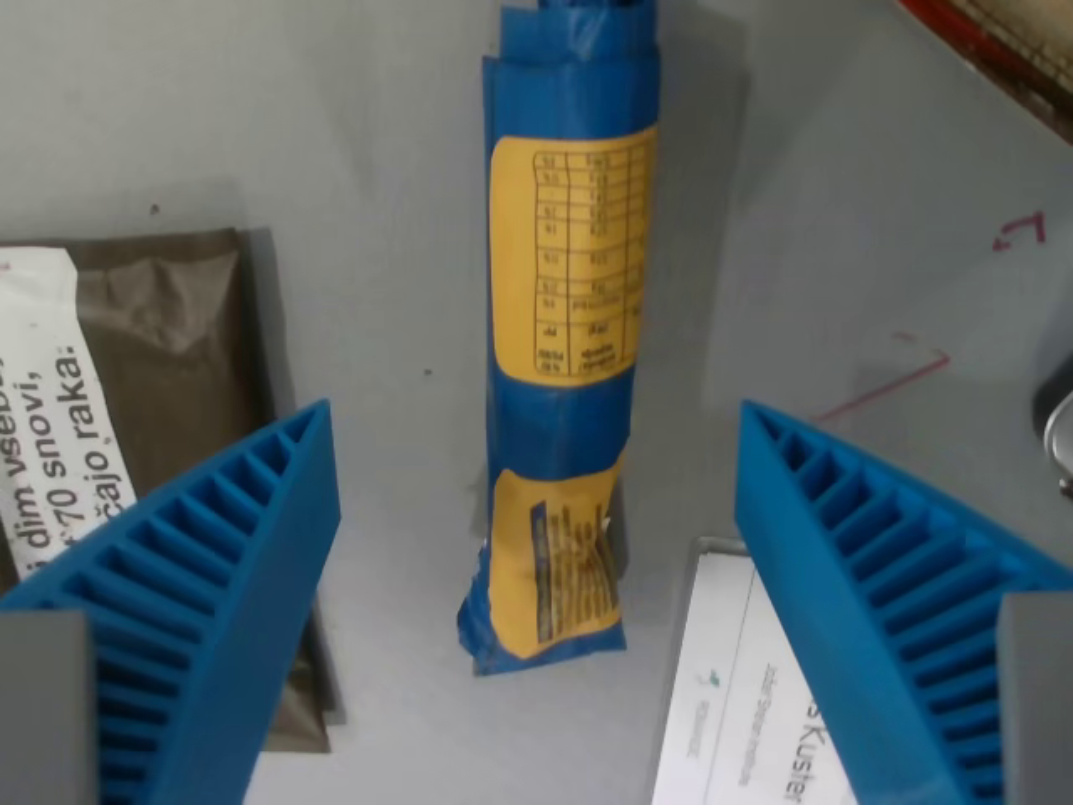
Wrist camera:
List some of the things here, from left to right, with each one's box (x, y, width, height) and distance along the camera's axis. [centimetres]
1. brown tobacco pouch: [0, 230, 330, 521]; 23.4 cm
2. blue cookie package: [458, 0, 203, 674]; 18.4 cm

